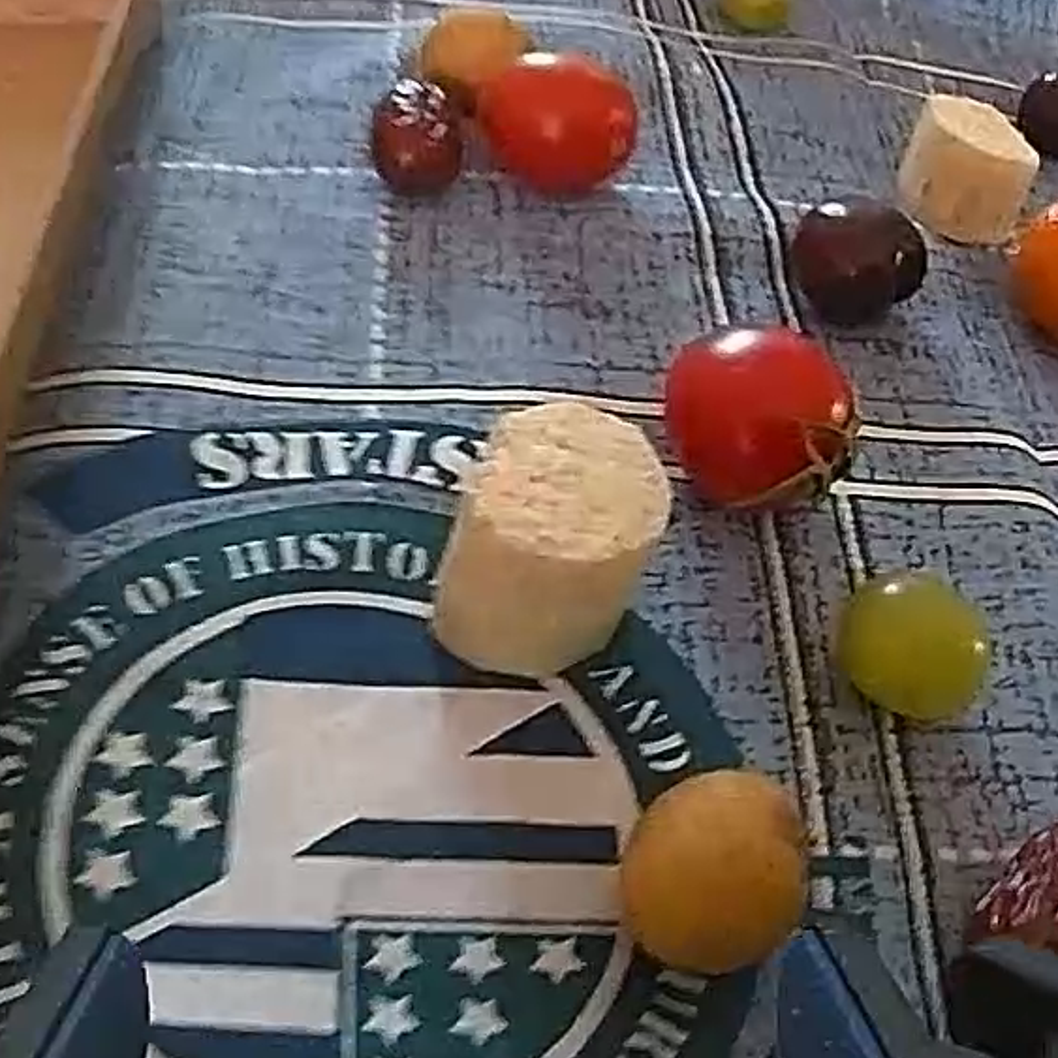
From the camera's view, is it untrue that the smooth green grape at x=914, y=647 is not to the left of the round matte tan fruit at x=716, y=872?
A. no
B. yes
A. no
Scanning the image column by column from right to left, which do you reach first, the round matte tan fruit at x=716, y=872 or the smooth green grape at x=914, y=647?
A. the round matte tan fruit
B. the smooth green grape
B. the smooth green grape
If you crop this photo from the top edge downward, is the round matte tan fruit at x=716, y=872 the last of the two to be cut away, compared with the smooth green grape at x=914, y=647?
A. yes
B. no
A. yes
